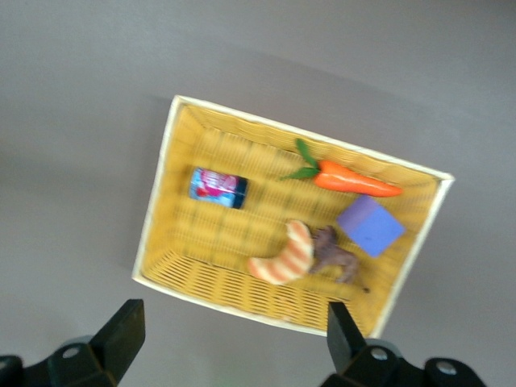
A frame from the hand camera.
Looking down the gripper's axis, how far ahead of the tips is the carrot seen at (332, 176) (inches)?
11.5 in
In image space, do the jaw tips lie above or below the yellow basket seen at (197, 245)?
Below
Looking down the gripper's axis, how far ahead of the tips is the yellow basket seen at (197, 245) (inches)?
13.4 in
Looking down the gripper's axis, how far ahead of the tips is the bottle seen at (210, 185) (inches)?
10.8 in
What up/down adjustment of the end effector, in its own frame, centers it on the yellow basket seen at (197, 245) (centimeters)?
Down 6.3 cm
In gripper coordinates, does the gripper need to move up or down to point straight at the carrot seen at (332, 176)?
Up
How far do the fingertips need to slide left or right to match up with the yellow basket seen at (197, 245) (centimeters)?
Left 8.7 cm
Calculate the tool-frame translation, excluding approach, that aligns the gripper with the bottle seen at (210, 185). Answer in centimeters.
Left 5.4 cm, then up 4.1 cm
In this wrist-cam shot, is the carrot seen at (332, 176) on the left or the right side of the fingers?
Right
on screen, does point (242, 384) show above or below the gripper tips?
Below
